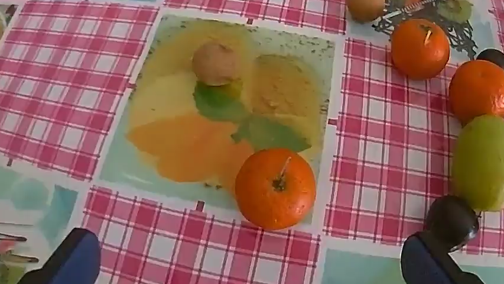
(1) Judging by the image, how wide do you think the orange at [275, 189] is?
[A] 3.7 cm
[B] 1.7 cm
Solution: A
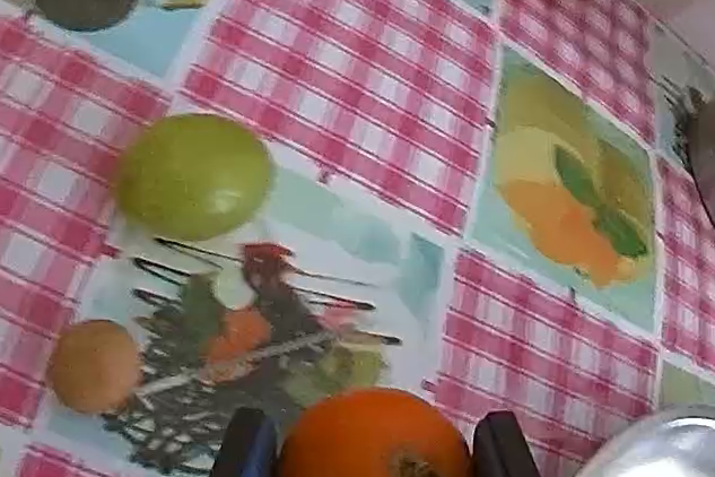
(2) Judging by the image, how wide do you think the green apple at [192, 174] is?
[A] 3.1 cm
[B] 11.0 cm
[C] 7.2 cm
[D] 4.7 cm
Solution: D
